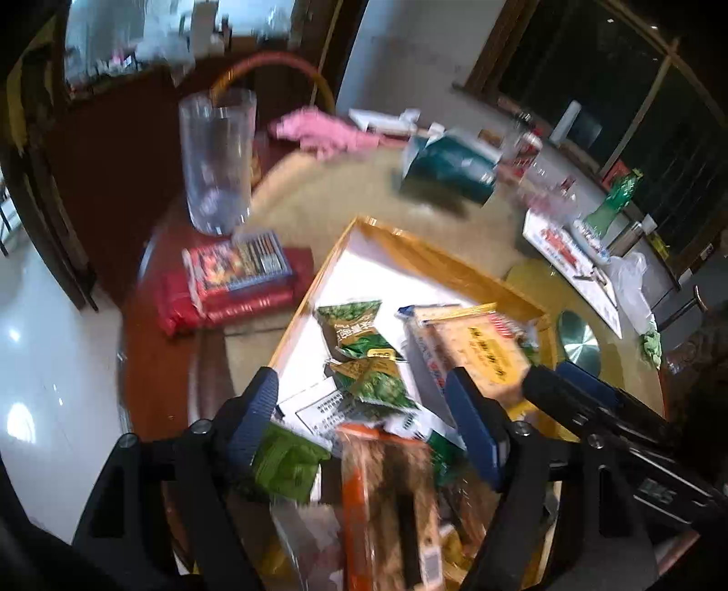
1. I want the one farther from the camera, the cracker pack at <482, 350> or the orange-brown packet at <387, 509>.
The cracker pack
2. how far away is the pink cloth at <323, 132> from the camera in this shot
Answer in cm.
43.1 centimetres
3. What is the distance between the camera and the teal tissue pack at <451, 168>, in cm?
36.8 centimetres
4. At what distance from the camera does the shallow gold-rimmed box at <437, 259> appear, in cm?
25.0 centimetres
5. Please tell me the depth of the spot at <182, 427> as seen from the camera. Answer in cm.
16.9 centimetres
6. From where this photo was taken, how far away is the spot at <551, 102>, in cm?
95.8 centimetres
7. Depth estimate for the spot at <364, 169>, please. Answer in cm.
43.4 centimetres
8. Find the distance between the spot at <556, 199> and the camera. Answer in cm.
46.0 centimetres
